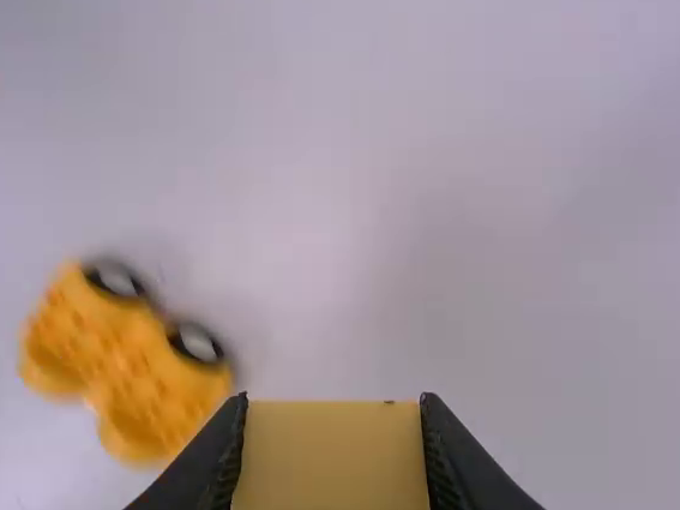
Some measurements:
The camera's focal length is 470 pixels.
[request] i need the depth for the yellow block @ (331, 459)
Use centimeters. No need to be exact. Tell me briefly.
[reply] Measured from the camera, the yellow block @ (331, 459) is 8 cm away.
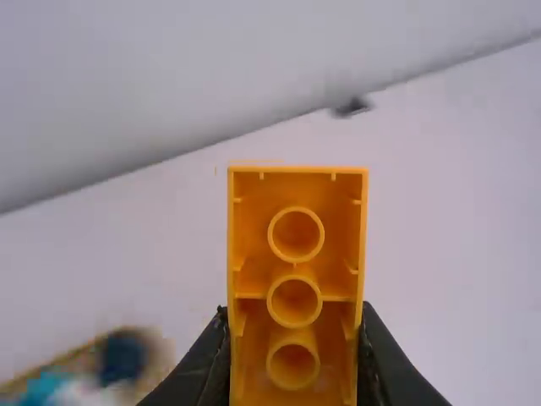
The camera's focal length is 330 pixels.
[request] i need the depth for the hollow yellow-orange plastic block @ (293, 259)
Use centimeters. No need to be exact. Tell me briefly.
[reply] Measured from the camera, the hollow yellow-orange plastic block @ (293, 259) is 8 cm away.
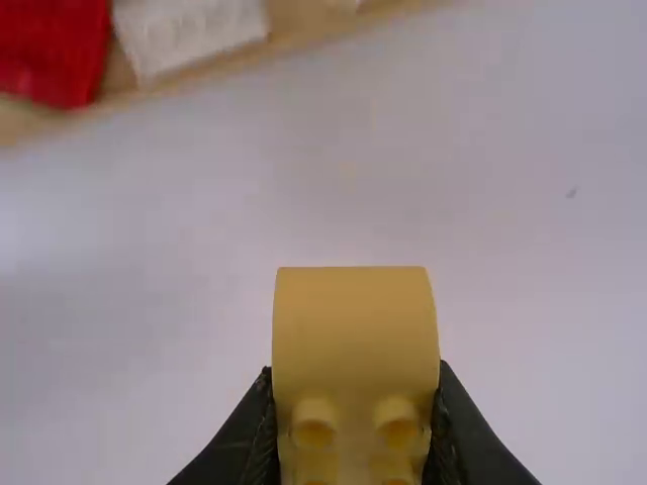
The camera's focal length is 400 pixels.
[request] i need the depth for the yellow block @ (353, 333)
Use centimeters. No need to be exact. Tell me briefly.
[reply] Measured from the camera, the yellow block @ (353, 333) is 8 cm away.
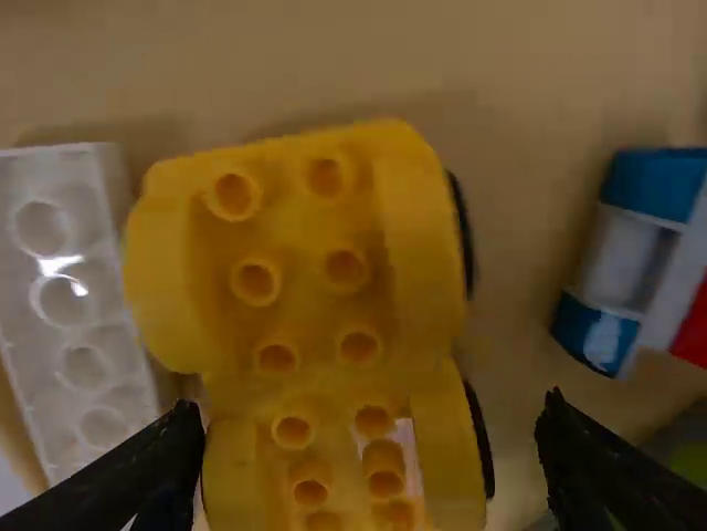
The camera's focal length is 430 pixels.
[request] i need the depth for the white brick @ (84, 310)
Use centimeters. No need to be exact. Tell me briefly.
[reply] Measured from the camera, the white brick @ (84, 310) is 9 cm away.
